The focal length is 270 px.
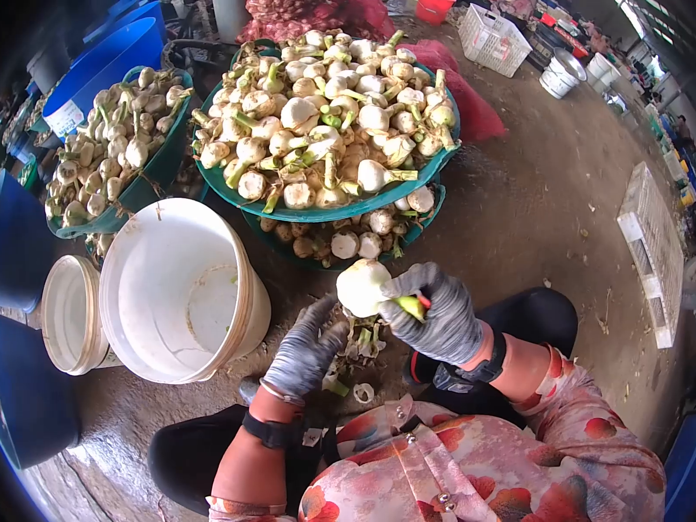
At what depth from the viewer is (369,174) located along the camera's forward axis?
41.3cm

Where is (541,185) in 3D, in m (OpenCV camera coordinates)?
(0.869, -0.351, 0.943)

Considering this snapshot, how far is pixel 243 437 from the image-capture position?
0.839 ft

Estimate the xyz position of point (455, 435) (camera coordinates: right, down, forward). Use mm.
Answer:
(113, 189, 226)

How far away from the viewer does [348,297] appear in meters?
0.292

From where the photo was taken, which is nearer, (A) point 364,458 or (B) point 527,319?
(A) point 364,458

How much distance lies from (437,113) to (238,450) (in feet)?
2.012

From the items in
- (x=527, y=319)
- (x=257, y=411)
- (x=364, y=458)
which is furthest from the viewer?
(x=527, y=319)

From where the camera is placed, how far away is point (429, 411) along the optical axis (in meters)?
0.351

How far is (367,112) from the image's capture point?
1.323 feet

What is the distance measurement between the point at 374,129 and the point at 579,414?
1.689 ft

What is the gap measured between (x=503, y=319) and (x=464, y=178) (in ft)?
2.182

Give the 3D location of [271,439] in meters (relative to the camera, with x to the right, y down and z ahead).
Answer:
(-0.093, 0.207, 0.252)

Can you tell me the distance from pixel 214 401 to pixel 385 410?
536 mm

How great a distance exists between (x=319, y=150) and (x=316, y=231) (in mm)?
206

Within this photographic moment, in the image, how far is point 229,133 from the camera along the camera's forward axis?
0.388 meters

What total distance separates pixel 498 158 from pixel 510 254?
0.436 meters

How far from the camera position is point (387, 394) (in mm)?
676

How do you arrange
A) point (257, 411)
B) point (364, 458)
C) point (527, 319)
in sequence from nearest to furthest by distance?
point (364, 458) < point (257, 411) < point (527, 319)

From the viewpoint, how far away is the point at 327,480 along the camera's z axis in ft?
0.704

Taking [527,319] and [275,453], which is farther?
[527,319]

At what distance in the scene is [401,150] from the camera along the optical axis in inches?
15.78
